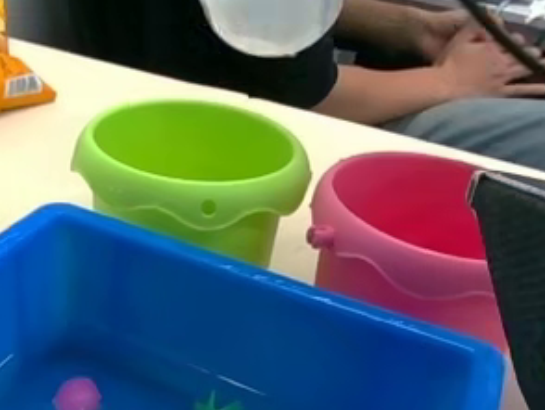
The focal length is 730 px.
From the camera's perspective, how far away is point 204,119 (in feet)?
1.281

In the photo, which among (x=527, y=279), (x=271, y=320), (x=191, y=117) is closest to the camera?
(x=527, y=279)

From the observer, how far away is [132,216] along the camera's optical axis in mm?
320

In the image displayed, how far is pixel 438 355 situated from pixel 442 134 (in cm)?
70.3

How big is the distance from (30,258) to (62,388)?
0.057 metres

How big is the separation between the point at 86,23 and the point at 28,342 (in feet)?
2.237

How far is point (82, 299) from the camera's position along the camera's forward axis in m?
0.310

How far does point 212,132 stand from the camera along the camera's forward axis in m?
0.393

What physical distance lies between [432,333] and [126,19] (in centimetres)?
82.1

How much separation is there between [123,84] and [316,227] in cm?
43.6

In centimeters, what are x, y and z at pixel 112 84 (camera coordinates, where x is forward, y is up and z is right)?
(69.8, 11.7, -15.8)

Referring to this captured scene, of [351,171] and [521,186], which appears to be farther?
[351,171]

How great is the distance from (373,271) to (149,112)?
15.5 centimetres

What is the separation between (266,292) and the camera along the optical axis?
0.276m

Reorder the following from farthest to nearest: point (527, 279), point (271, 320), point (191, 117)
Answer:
1. point (191, 117)
2. point (271, 320)
3. point (527, 279)

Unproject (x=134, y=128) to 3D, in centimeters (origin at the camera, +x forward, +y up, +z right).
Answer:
(38.4, 4.0, -7.5)

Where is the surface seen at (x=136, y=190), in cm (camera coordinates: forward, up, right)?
(31.7, 0.6, -6.1)

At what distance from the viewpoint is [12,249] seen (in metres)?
0.274

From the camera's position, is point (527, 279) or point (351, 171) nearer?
point (527, 279)

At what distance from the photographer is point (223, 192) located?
31.8cm

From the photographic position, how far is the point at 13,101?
598 millimetres

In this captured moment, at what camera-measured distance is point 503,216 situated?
0.313 feet
